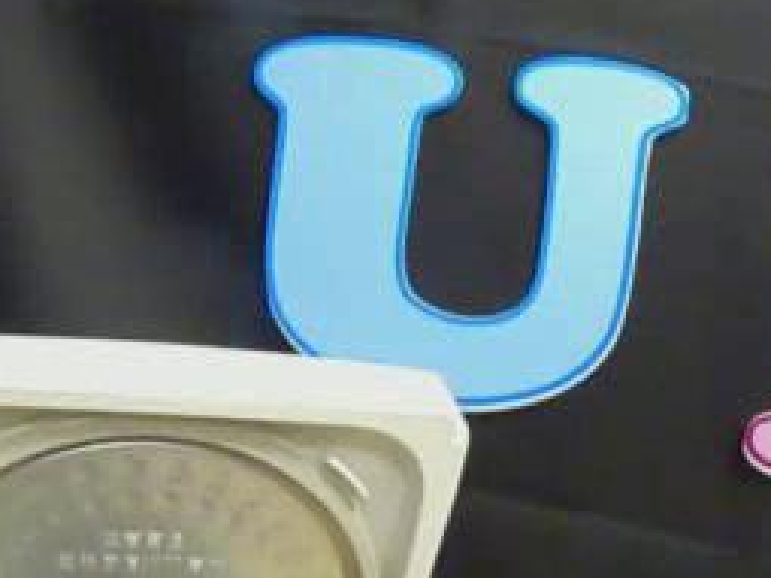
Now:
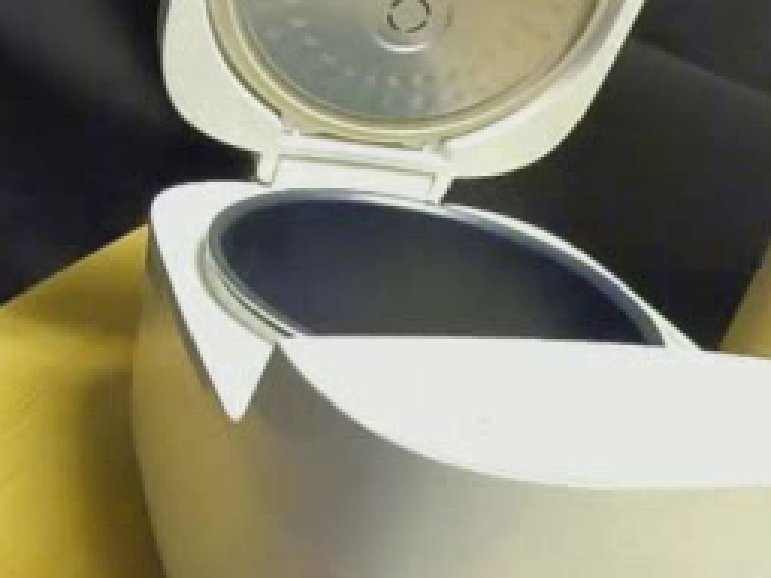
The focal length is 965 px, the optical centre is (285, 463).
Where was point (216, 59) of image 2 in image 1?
out of view
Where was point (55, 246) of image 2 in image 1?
out of view
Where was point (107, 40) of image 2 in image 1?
out of view
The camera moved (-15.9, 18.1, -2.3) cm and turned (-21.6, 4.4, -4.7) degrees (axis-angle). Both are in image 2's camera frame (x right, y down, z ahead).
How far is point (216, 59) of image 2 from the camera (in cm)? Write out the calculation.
Match in image 1: out of view, so can't triangulate
Estimated depth: about 41.3 cm
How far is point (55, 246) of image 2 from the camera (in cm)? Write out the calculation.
Match in image 1: out of view, so can't triangulate
Estimated depth: about 91.5 cm
